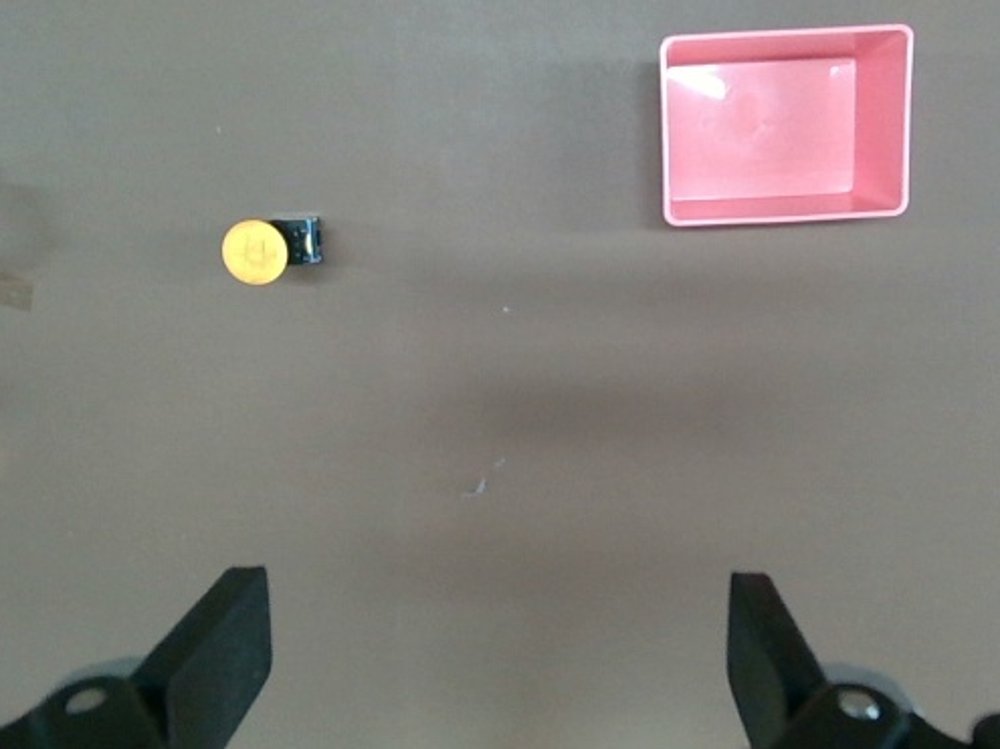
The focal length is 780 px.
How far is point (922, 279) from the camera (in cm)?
53.7
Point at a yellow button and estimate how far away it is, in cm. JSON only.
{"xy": [255, 253], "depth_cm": 46.4}
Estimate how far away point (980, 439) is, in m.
0.56
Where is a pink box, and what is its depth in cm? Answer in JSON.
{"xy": [784, 124], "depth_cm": 51.5}
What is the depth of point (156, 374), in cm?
56.3
